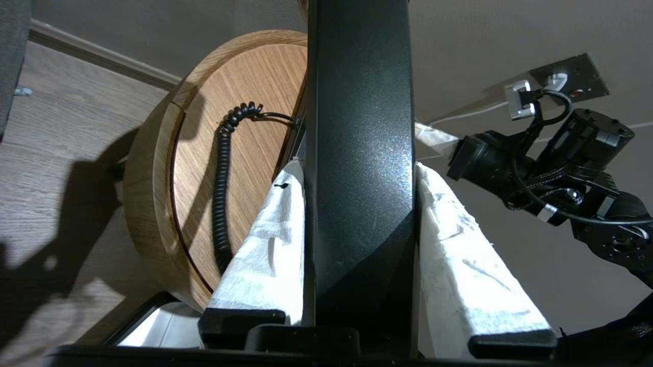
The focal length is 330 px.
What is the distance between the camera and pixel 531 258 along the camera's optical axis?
871mm

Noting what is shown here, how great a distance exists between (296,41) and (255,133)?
6.25 inches

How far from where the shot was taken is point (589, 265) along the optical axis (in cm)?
77.9

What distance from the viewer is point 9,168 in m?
0.672

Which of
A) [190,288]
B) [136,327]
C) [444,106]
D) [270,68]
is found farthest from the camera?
[444,106]

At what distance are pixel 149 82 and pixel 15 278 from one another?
1.679ft

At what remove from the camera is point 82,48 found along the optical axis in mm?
714

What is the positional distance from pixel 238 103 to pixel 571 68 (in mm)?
606

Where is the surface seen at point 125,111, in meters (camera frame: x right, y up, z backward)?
(-0.492, 0.190, -0.794)

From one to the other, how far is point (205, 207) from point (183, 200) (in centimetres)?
2.5

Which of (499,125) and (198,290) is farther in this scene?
(499,125)

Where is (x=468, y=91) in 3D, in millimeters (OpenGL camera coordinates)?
(299, 213, -714)

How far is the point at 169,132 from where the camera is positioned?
13.01 inches

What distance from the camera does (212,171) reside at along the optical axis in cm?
36.1

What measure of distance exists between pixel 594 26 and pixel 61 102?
101.3cm

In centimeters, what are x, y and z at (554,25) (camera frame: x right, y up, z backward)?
(34.4, 25.3, -50.7)

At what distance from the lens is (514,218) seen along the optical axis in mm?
937

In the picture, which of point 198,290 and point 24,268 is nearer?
point 198,290

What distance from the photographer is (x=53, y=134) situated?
0.710m

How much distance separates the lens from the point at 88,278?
75.5 centimetres

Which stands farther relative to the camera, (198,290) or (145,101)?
(145,101)

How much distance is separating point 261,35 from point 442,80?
40.3 centimetres

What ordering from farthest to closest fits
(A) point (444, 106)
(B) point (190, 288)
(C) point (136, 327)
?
(A) point (444, 106)
(C) point (136, 327)
(B) point (190, 288)
